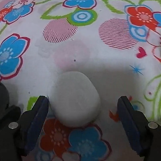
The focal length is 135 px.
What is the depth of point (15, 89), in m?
0.146
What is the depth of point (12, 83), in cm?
15.2
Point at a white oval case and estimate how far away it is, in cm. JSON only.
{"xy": [76, 100], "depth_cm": 11.2}
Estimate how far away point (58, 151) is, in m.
0.105
